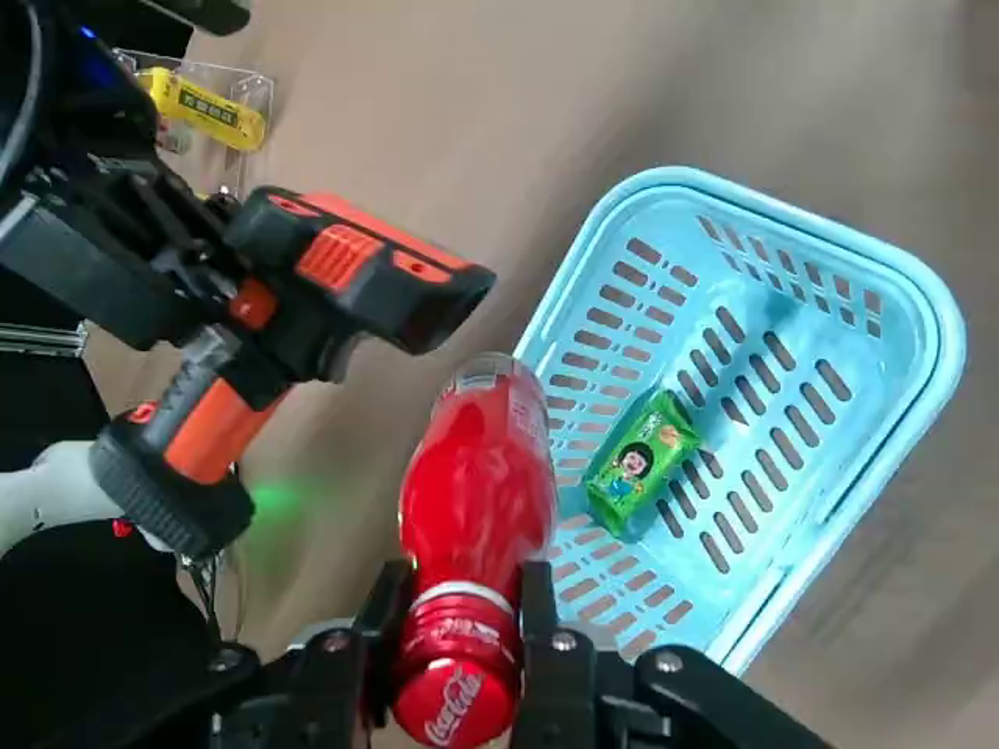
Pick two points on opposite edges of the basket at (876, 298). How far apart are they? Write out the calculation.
True size ≈ 23.2 cm
Edges: (529, 321), (865, 510)
Size in pixels = √((865 - 529)² + (510 - 321)²) = 386 px
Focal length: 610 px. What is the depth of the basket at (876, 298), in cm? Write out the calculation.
Depth = focal length × true size / size in pixels = 610 × 23.2 / 386 = 36.7 cm
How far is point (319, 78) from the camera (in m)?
0.91
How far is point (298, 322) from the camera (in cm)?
28.2
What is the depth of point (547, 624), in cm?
11.5
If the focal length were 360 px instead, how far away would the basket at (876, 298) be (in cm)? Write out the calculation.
Depth = focal length × true size / size in pixels = 360 × 23.2 / 386 = 21.6 cm
